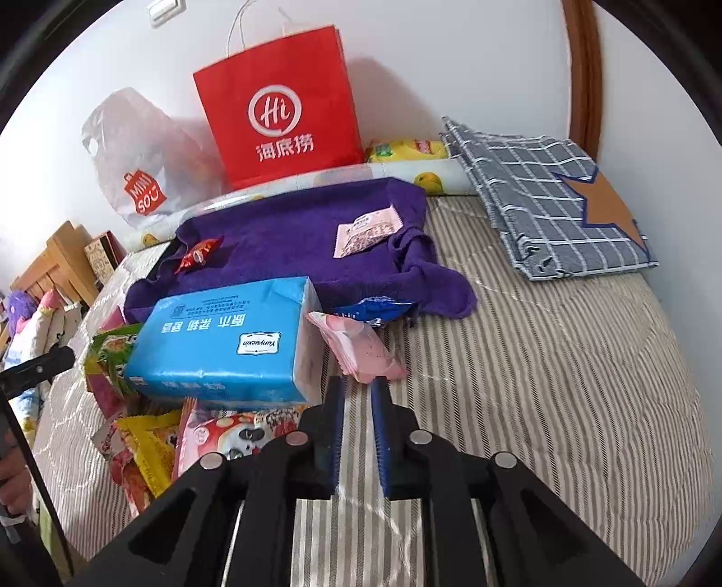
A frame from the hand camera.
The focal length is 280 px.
**Question:** I want to know how far the pink packet located at <361, 350> is from the camera.
**Answer:** Approx. 17.0 cm.

**Question:** How far is the red paper bag located at <280, 109> located from the purple towel located at <293, 244>?
**Answer:** Approx. 21.8 cm.

**Question:** Quick check: how far is the pink packet located at <361, 350> from the blue tissue pack located at <221, 343>?
**Answer:** Approx. 8.9 cm.

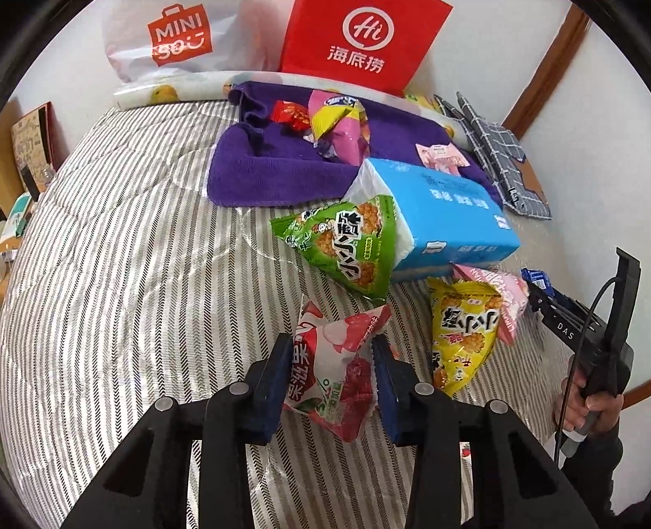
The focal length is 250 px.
**Question:** I want to know how far the green snack bag located at <347, 247> is from the camera.
**Answer:** Approx. 15.5 cm.

**Question:** How far is the yellow snack bag located at <463, 334> located from the blue tissue pack located at <442, 214>?
**Answer:** Approx. 8.3 cm.

**Question:** Quick check: how far is the green snack bag located at <347, 247> from the spot at <507, 377>?
**Answer:** Approx. 19.2 cm.

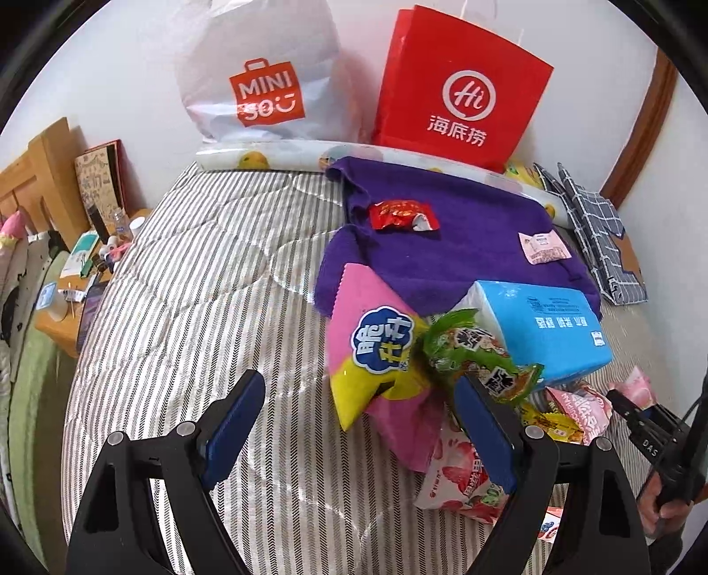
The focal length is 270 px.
**Question:** I want to know how far the strawberry packet located at <460, 478> is from the camera.
**Answer:** Approx. 13.0 cm.

**Question:** How far is the red candy located at <403, 215> located from the spot at <493, 327>?
**Answer:** Approx. 15.0 cm.

**Question:** Quick check: how far is the spot at <490, 387> from the striped bed located at <199, 288>?
**Answer:** Approx. 23.2 cm.

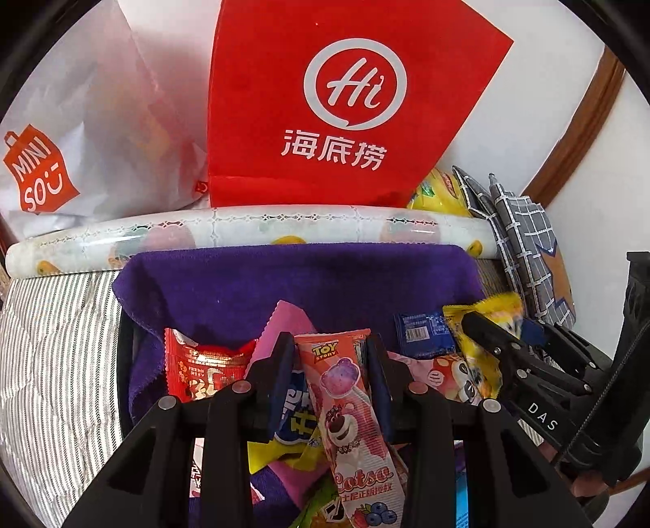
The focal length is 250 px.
**Question:** I want to know how far the blue packet located at <422, 331> is from the camera.
**Answer:** Approx. 20.7 cm.

**Question:** How far is the spot at <386, 364> located from the red snack packet located at <199, 370>?
**Answer:** Approx. 10.8 cm.

**Question:** Quick check: how far is the blue packet located at <422, 331> from the red paper bag located at <336, 101>?
**Answer:** Approx. 20.7 cm.

